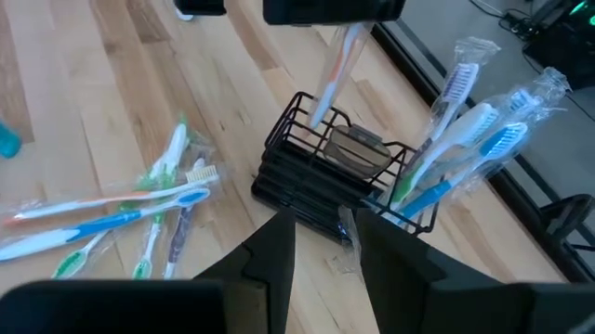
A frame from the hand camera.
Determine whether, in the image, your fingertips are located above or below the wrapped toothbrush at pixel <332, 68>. Below
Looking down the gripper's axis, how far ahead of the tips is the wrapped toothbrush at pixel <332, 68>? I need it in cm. 12.0cm
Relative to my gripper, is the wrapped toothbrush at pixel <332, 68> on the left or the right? Right
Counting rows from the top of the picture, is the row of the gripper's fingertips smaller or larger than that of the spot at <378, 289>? Smaller
